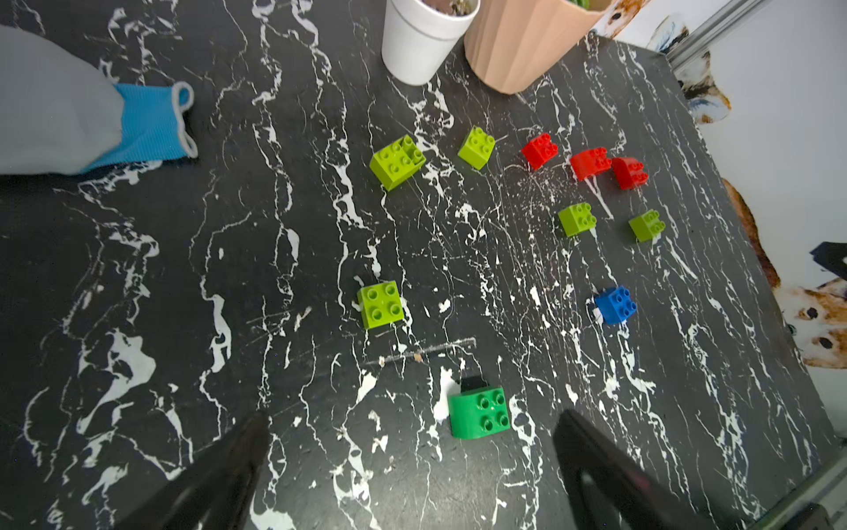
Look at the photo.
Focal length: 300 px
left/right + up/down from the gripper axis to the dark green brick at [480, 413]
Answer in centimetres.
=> 5.6 centimetres right / 13.3 centimetres down.
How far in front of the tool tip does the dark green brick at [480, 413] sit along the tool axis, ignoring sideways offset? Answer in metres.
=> Approx. 0.105 metres.
